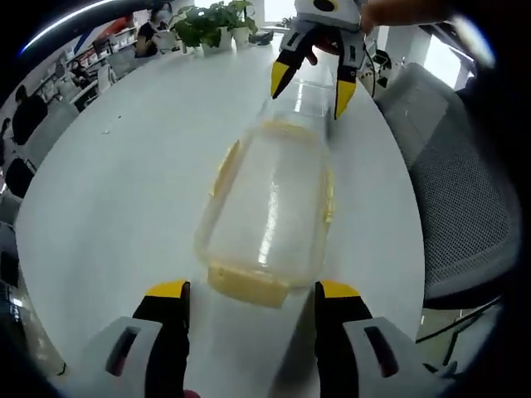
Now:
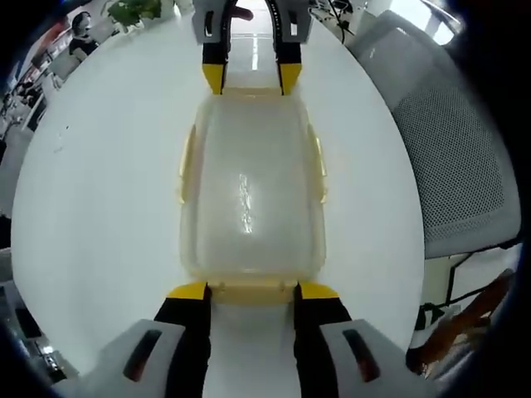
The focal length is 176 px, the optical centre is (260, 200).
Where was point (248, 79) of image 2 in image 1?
[289, 117]
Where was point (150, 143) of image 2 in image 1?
[198, 146]
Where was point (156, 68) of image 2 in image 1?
[214, 90]
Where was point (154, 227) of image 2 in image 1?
[181, 209]
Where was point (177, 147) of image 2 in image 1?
[220, 154]
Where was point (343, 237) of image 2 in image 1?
[345, 257]
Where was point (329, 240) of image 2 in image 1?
[332, 256]
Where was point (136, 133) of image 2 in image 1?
[187, 135]
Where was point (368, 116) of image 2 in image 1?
[385, 163]
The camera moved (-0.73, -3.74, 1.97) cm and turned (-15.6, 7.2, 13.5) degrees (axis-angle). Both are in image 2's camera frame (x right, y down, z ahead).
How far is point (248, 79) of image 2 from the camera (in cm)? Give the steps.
Match in image 1: (289, 117)
Lens distortion: too large to triangulate
Depth by eye ~ 18.2 cm
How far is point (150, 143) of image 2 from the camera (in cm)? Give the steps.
Match in image 1: (198, 146)
Lens distortion: too large to triangulate
Depth by eye ~ 15.5 cm
